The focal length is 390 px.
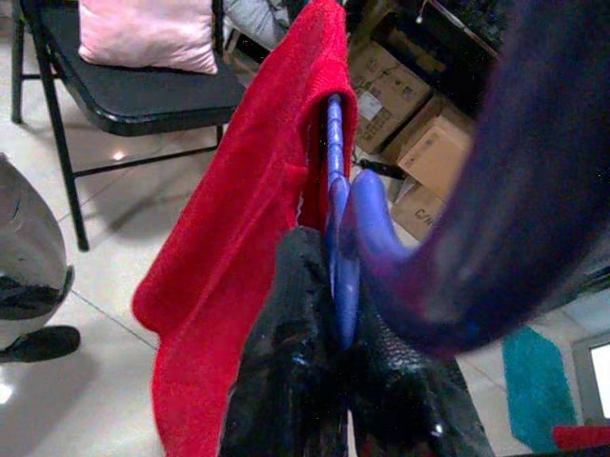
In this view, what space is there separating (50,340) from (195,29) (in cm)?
70.8

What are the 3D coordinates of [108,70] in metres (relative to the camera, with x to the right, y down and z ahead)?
(-0.406, -0.310, 0.775)

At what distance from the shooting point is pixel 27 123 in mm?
1049

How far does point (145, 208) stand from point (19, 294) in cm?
58.0

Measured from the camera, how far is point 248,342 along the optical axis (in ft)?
0.21

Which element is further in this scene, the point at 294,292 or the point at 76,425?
the point at 76,425

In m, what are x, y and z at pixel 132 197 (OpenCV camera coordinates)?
(-0.479, -0.070, 1.048)

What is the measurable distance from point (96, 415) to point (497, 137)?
90.8 cm

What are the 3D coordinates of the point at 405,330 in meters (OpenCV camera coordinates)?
(0.015, 0.017, 0.059)

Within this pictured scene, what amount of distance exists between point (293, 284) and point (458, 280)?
30 millimetres

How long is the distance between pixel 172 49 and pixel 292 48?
2.468 ft

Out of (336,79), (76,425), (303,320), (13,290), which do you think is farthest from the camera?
(76,425)

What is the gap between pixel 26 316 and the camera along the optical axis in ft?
1.69

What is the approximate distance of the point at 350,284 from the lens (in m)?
0.07

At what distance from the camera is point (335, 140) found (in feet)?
0.38

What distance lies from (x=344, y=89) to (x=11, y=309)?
1.836ft

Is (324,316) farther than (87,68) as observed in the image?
No

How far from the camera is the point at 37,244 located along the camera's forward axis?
444 millimetres

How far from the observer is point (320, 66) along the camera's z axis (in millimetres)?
139

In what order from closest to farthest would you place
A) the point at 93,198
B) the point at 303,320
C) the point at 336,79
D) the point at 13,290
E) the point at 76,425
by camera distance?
the point at 303,320 → the point at 336,79 → the point at 13,290 → the point at 76,425 → the point at 93,198

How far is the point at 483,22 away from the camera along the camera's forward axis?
1.11 meters

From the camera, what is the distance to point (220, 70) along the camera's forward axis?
0.94 m

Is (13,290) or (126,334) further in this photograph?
(126,334)
